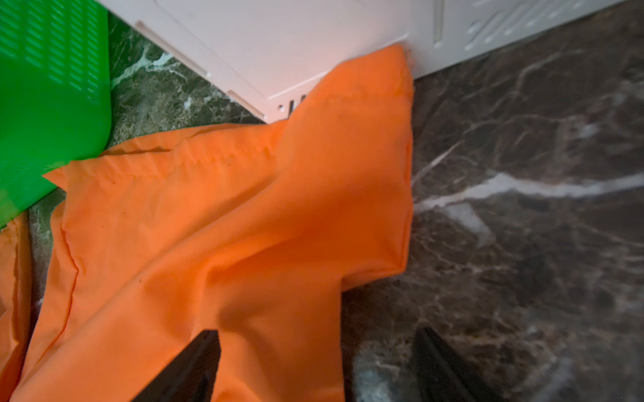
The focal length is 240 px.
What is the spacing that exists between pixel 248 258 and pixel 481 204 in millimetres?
99

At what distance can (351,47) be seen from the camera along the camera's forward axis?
8.9cm

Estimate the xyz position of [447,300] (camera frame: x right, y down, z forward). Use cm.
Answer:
(5.0, 3.7, 9.8)

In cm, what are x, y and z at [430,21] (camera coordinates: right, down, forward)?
(3.6, -5.6, 8.4)

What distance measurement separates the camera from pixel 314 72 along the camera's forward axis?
0.325 feet

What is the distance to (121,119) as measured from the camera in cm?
20.8

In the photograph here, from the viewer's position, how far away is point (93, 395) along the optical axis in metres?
0.139

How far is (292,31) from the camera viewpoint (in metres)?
0.080

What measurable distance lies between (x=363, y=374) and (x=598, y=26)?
0.499 feet

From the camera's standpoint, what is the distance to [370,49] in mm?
92

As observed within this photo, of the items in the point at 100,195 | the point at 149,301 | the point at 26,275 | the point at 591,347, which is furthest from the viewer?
the point at 26,275

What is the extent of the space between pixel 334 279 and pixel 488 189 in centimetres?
6.9

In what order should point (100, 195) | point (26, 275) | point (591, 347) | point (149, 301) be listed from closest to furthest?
point (591, 347), point (149, 301), point (100, 195), point (26, 275)

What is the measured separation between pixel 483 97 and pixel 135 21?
0.406ft

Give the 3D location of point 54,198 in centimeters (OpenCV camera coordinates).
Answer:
(-28.2, -0.2, 24.5)

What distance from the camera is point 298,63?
9.3cm

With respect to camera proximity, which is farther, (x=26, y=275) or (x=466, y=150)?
(x=26, y=275)

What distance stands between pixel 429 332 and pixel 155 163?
0.191 meters

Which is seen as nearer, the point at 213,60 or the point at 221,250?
the point at 213,60

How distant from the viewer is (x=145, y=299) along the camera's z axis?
0.391ft

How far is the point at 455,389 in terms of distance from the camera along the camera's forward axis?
7.0 cm

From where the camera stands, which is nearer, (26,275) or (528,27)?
(528,27)

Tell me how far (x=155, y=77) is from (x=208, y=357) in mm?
207
